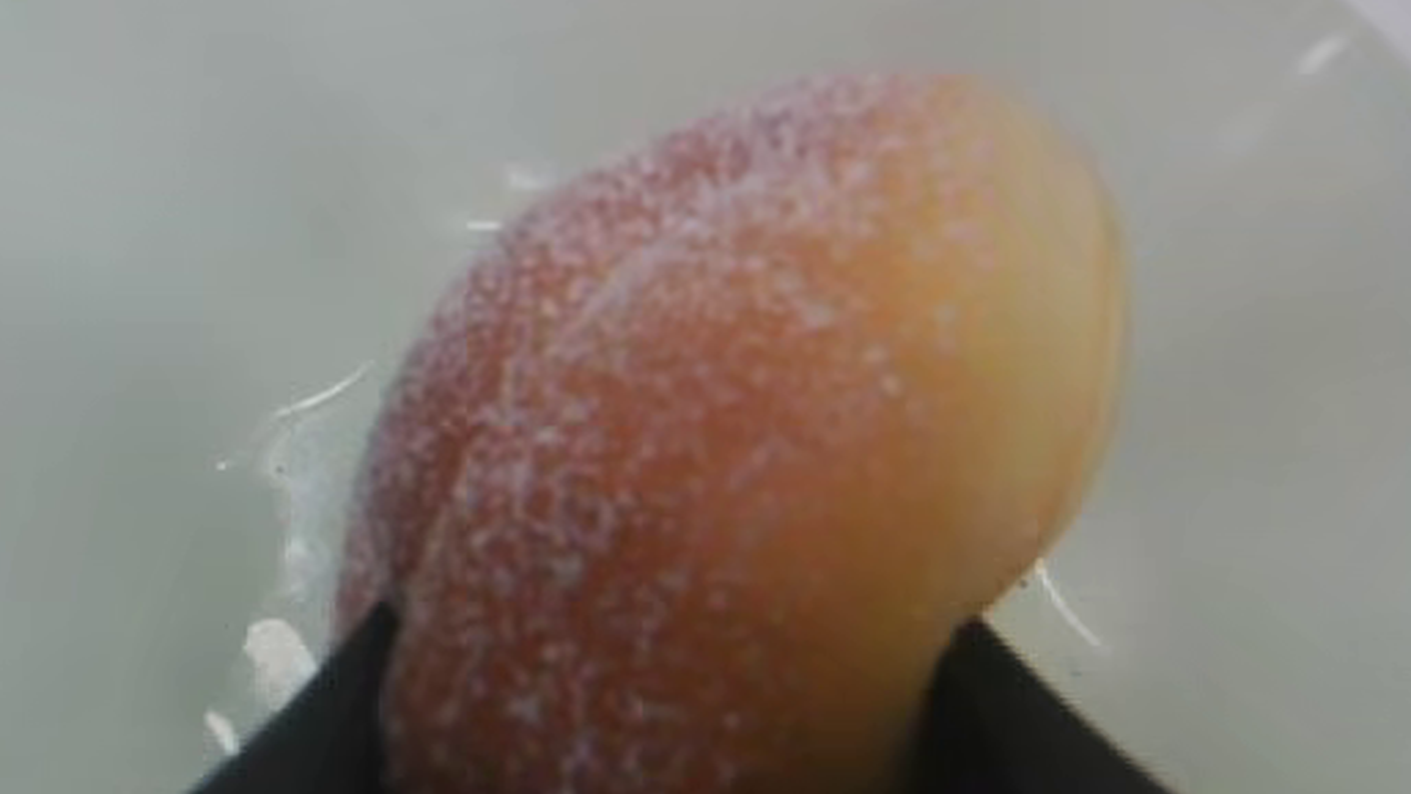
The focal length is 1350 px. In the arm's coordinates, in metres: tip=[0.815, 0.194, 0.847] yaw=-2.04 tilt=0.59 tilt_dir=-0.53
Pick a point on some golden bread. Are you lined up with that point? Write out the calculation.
Golden bread: pixel (726, 548)
Spot straight below the gripper: (670, 694)
Error right in the picture: about 0.001 m
Error up in the picture: about 0.011 m
Picture right, in the arm's axes = (cos(yaw), sin(yaw)) = (cos(-2.04), sin(-2.04)) = (-0.452, -0.892)
Picture up, in the arm's axes = (-sin(yaw), cos(yaw)) = (0.892, -0.452)
Move = error right * picture right + error up * picture up = 0.001 * (-0.452, -0.892) + 0.011 * (0.892, -0.452) = (0.009, -0.006) m
New position = tip + move = (0.815, 0.194) + (0.009, -0.006) = (0.824, 0.188) m
Distance to move = sqrt(0.009^2 + (-0.006)^2) = 0.011 m
Lined up (within 0.02 m)? 0.011 < 0.02, so yes
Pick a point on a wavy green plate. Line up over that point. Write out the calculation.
Wavy green plate: pixel (39, 273)
Spot straight below the gripper: (670, 694)
Error right in the picture: about -0.077 m
Error up in the picture: about 0.048 m
Picture right, in the arm's axes = (cos(yaw), sin(yaw)) = (cos(-2.04), sin(-2.04)) = (-0.452, -0.892)
Picture up, in the arm's axes = (-sin(yaw), cos(yaw)) = (0.892, -0.452)
Move = error right * picture right + error up * picture up = -0.077 * (-0.452, -0.892) + 0.048 * (0.892, -0.452) = (0.078, 0.047) m
New position = tip + move = (0.815, 0.194) + (0.078, 0.047) = (0.893, 0.241) m
Distance to move = sqrt(0.078^2 + 0.047^2) = 0.091 m
Lined up already (within 0.02 m)? 0.091 >= 0.02, so no
